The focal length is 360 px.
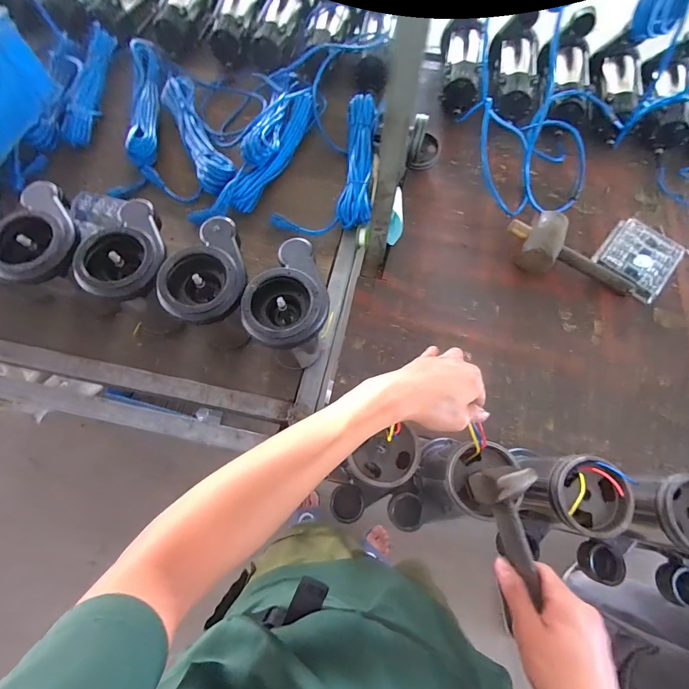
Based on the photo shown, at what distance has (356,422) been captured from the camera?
31.9 cm

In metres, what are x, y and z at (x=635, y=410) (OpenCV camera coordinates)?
(0.544, 0.124, 0.668)

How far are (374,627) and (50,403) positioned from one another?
50.64 inches

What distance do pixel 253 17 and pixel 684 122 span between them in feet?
3.680

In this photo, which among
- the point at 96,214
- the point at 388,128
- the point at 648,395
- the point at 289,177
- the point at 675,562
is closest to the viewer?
the point at 388,128

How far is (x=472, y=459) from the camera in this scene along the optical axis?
1.453ft

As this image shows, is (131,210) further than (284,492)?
Yes

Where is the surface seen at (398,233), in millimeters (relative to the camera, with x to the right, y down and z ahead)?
(117, -241, 776)

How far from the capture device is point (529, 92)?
0.872 meters

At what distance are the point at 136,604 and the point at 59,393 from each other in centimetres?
125.7

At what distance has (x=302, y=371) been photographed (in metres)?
0.657

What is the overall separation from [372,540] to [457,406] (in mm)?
1128

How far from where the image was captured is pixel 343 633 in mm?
331

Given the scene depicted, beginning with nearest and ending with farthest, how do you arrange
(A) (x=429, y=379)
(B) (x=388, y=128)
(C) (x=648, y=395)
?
(A) (x=429, y=379) → (B) (x=388, y=128) → (C) (x=648, y=395)

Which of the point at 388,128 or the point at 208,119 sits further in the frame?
the point at 208,119

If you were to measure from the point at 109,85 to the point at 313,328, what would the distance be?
981mm

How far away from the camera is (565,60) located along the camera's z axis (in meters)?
0.918

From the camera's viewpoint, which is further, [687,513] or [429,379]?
[687,513]

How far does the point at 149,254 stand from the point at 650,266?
3.209ft

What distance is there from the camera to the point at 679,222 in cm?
84.6

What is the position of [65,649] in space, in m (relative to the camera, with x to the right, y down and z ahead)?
(-0.155, 0.169, 0.198)

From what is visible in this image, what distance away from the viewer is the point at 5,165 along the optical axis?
2.443 feet

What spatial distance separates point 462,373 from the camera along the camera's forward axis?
356 millimetres
